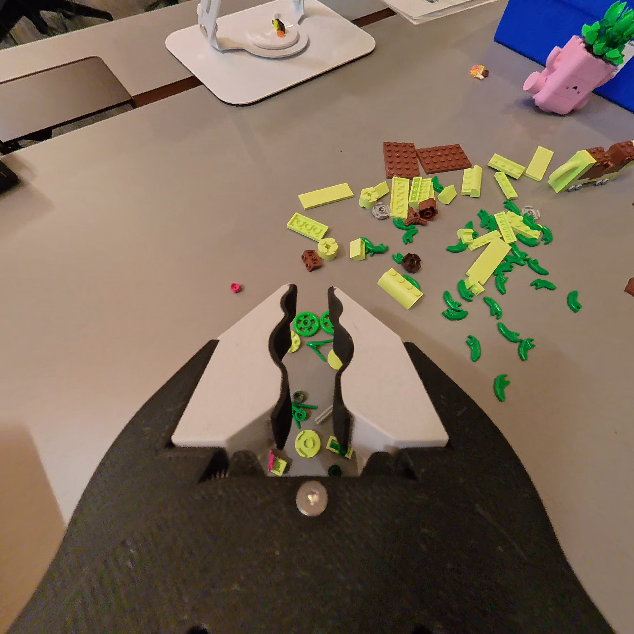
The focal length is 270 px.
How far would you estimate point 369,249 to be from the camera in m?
0.219

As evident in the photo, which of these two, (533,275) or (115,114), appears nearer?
(533,275)

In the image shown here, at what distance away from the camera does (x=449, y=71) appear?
1.084 feet

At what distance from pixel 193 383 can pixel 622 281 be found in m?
0.331

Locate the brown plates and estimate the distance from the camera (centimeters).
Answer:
(425, 159), 26.3 centimeters

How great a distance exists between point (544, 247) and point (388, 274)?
14.9cm

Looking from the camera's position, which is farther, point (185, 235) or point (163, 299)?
point (185, 235)

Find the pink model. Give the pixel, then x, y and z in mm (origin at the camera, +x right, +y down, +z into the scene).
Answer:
[573,80], at (261, -241, 271)

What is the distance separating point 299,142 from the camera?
0.271 m

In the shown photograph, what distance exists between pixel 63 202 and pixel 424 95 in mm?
387

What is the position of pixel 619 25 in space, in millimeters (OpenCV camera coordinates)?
(269, -259, 236)

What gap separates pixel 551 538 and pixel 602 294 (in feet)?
0.859

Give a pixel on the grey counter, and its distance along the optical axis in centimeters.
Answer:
[137,240], 21.8 centimeters

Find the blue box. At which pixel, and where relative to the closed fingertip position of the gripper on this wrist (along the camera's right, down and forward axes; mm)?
[548,31], offset (278, -328, 166)

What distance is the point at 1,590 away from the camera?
0.443 feet

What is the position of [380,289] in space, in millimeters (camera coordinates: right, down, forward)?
(51, -22, 212)

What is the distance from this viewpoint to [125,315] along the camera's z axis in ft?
0.635

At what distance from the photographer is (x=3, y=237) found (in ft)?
0.698

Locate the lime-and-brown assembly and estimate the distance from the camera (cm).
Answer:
[590,168], 23.6 cm

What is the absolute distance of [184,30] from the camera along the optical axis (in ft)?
1.085

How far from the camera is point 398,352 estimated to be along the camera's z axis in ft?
0.298
